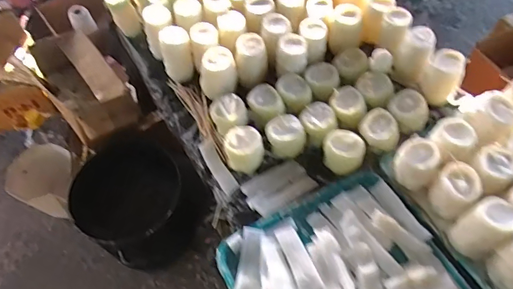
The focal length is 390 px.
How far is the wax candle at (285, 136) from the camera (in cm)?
77.1
